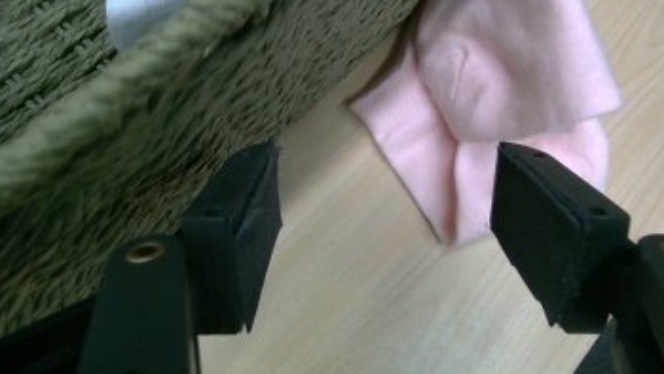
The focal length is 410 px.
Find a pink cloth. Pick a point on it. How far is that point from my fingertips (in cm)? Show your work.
Where the fingertips would meet: pixel (382, 173), depth ~ 11.4 cm
Pink cloth: pixel (505, 99), depth ~ 16.0 cm
Forward = object depth - fingertip depth = 16.0 - 11.4 = 4.6 cm
Right of the fingertips ~ 5.2 cm
Down from the fingertips ~ -2.6 cm
Distance = sqrt(forward**2 + right**2 + down**2) = sqrt(4.6**2 + 5.2**2 + (-2.6)**2) = 7.4 cm
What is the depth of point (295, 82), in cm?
12.4
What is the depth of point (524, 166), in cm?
8.8
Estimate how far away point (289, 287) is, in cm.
17.0
